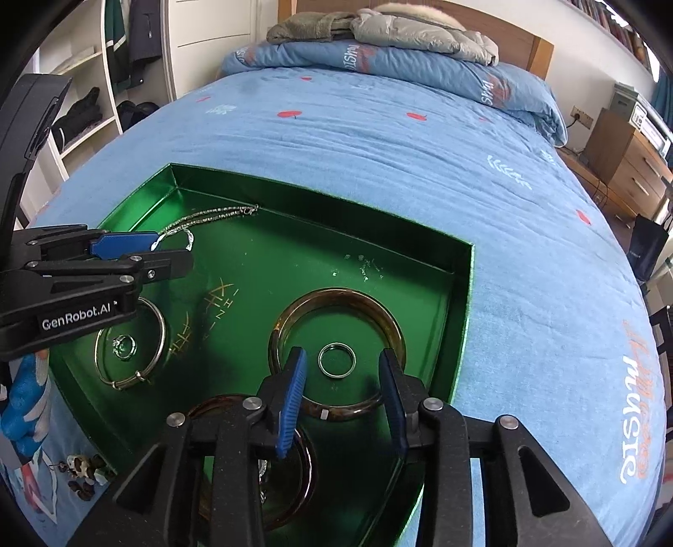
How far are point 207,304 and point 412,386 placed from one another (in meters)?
0.136

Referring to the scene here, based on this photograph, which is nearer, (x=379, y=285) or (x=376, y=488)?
(x=376, y=488)

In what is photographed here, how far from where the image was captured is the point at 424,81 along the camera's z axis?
0.710m

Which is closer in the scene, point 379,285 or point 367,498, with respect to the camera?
point 367,498

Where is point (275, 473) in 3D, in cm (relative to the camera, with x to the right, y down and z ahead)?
(-3.3, 9.3, 10.2)

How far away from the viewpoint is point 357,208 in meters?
0.175

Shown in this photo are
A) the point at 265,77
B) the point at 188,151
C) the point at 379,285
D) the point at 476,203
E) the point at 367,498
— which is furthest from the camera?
the point at 265,77

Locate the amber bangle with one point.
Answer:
(336,349)

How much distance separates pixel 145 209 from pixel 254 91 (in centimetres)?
53.3

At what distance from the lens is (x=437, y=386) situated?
124 millimetres

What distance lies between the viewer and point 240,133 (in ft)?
1.049

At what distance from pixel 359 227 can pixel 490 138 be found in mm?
494

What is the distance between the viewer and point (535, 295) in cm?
18.5

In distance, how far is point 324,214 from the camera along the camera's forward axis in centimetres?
19.0

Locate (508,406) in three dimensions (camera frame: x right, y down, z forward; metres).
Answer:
(0.107, 0.078, 0.130)

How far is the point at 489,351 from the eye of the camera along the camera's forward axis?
0.153 meters

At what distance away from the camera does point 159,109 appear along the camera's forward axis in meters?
0.517

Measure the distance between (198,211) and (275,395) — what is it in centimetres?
20.1
